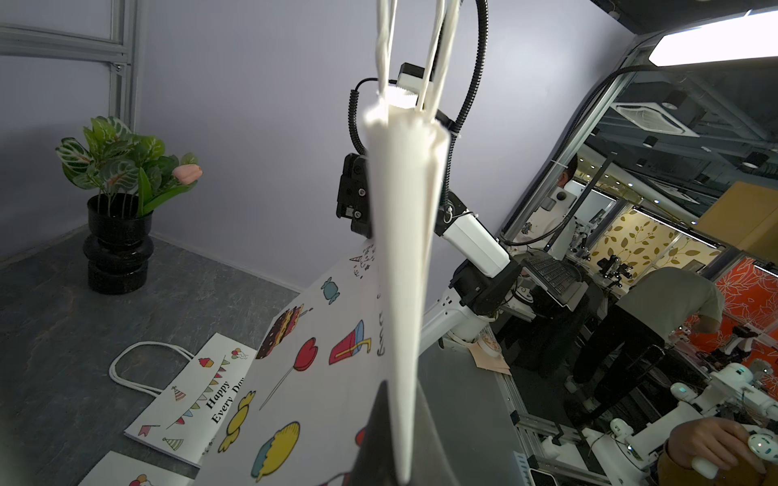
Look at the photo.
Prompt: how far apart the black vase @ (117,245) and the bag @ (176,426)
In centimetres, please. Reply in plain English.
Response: Between the black vase @ (117,245) and the bag @ (176,426), the distance is 34.0 centimetres.

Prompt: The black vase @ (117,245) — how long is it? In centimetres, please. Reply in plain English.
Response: The physical length of the black vase @ (117,245) comes to roughly 19.5 centimetres.

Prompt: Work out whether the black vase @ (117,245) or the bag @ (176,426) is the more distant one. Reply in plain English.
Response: Measured from the camera, the farther of the black vase @ (117,245) and the bag @ (176,426) is the black vase.

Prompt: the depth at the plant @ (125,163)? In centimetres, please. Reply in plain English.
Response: Seen from the camera, the plant @ (125,163) lies at a depth of 49.8 centimetres.

